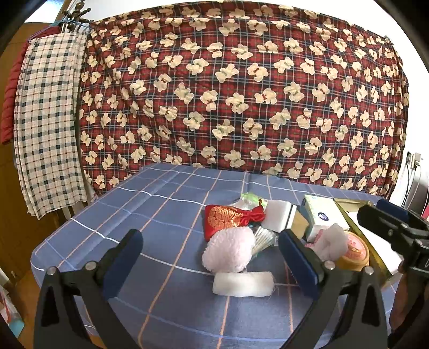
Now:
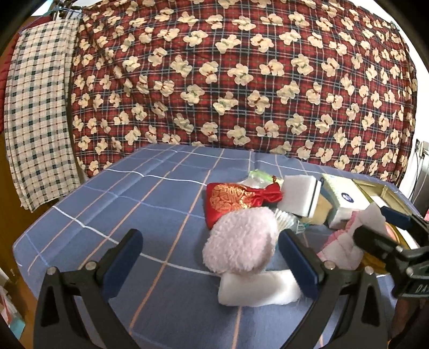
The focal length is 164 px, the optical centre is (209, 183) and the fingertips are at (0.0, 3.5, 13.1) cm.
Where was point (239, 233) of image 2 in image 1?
[227, 244]
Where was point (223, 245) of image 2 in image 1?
[216, 252]
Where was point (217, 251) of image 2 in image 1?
[212, 256]
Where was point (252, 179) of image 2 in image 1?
[242, 201]
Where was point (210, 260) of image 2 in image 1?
[207, 263]
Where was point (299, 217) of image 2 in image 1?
[277, 233]
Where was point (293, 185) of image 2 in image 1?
[273, 209]
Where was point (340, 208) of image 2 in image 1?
[315, 225]
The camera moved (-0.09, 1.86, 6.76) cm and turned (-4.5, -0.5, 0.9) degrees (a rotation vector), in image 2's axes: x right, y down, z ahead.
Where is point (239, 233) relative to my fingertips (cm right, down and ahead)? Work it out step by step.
In image 1: (227, 244)
Lens distortion: too large to triangulate
Depth by eye ≈ 13.7 cm
Right of the camera ≈ 2.6 cm
Down from the camera ≈ 4.3 cm
Offset = (right, down, depth) - fingertips = (2.6, 4.3, 13.7) - (0.0, 3.5, 13.1) = (2.6, 0.8, 0.6) cm
Between the fingers? maybe
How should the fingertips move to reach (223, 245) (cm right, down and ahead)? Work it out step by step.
In image 1: (216, 252)
Lens distortion: small
Corrected for the turn = (216, 252) rotated by (4.5, 0.5, -0.9) degrees = (218, 237)
Disparity in y = 237 - 245 = -8 px, too small to triangulate
Depth by eye ≈ 13.9 cm
Right of the camera ≈ 1.2 cm
Down from the camera ≈ 5.5 cm
Offset = (right, down, depth) - fingertips = (1.2, 5.5, 13.9) - (0.0, 3.5, 13.1) = (1.2, 2.0, 0.8) cm
Between the fingers? no
